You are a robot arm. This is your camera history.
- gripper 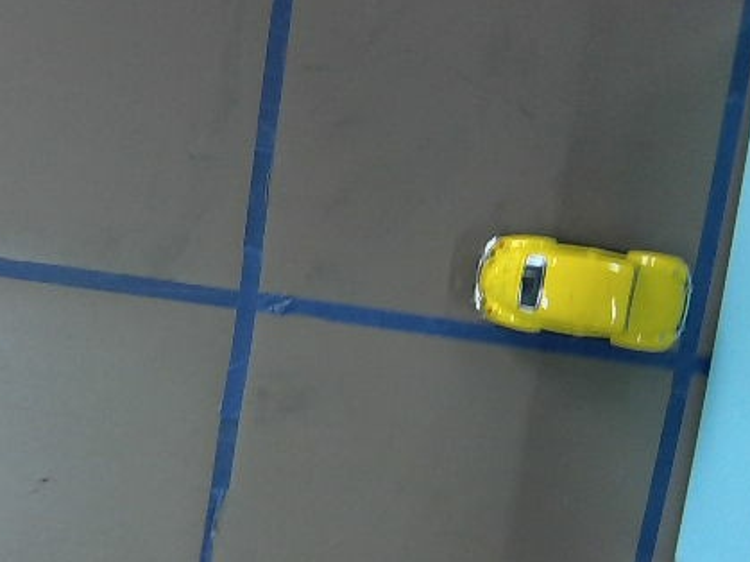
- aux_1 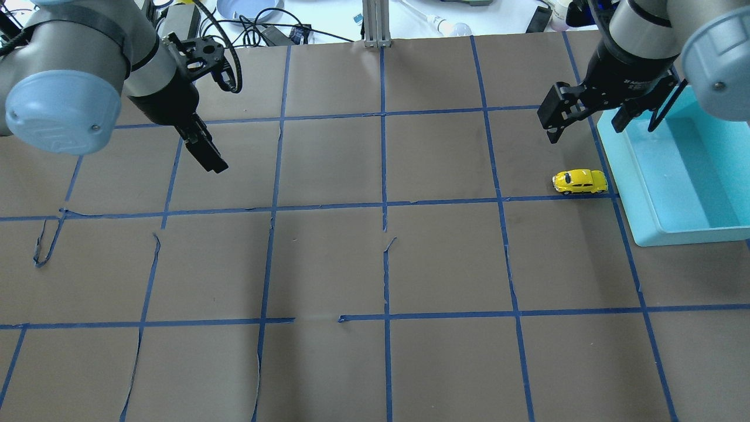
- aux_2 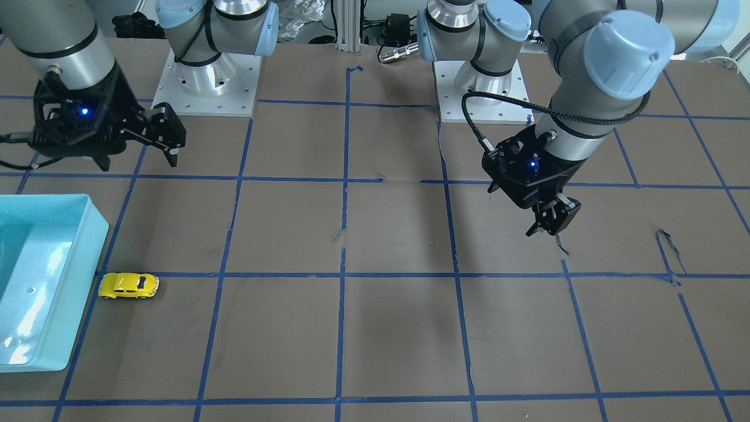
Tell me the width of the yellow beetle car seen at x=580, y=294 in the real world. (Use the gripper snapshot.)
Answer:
About 4 centimeters.
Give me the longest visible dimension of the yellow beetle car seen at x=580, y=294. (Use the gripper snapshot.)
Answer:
Looks like 11 centimeters.
